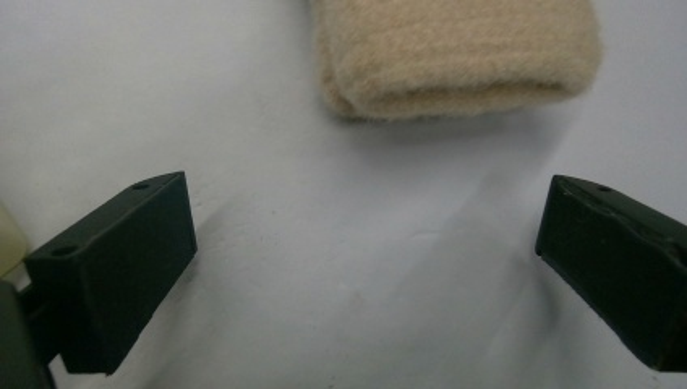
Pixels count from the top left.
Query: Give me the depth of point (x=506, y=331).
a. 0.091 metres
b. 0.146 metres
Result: a
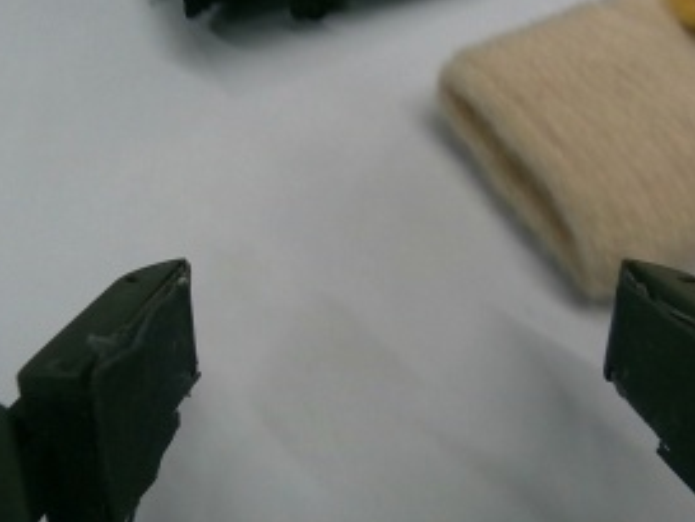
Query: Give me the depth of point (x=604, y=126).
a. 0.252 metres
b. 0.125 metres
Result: b
